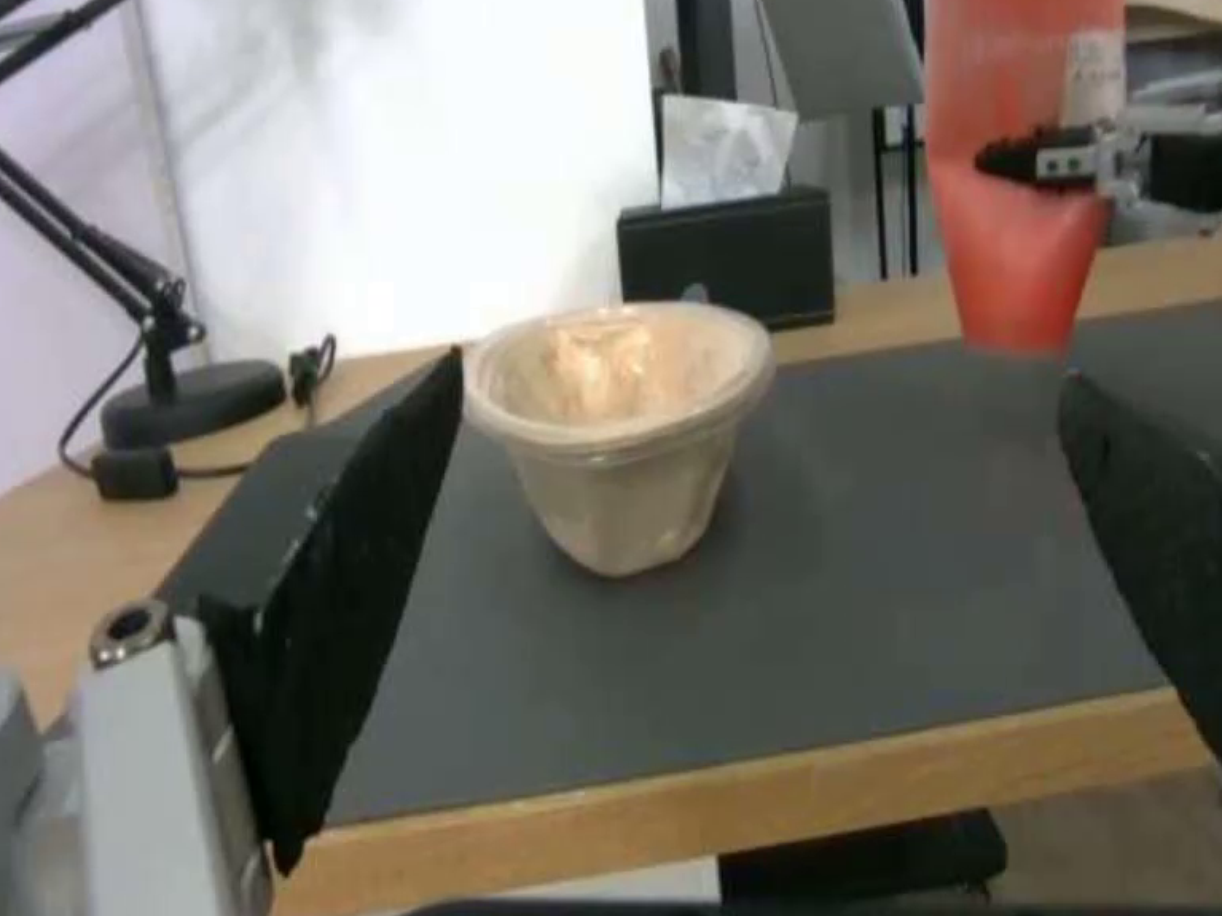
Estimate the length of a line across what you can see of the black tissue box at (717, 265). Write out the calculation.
Physical size ≈ 19.5 cm
Edges: (622, 276), (831, 253)
Apparent size = √((831 − 622)² + (276 − 253)²) = 210 px
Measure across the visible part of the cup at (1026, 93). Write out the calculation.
Physical size ≈ 10.3 cm
Edges: (928, 89), (1124, 98)
Apparent size = √((1124 − 928)² + (98 − 89)²) = 196 px
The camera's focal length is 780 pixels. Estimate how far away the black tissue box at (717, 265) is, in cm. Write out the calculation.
Distance = focal length × physical size / apparent size = 780 × 19.5 / 210 = 72.4 cm
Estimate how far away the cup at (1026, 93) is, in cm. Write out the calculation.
Distance = focal length × physical size / apparent size = 780 × 10.3 / 196 = 41.0 cm
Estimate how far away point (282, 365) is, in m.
0.89
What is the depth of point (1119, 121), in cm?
40.7
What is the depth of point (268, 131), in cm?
84.4
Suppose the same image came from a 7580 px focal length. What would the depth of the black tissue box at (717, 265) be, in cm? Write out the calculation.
Distance = focal length × physical size / apparent size = 7580 × 19.5 / 210 = 703.9 cm
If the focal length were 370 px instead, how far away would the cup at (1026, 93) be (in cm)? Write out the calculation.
Distance = focal length × physical size / apparent size = 370 × 10.3 / 196 = 19.4 cm
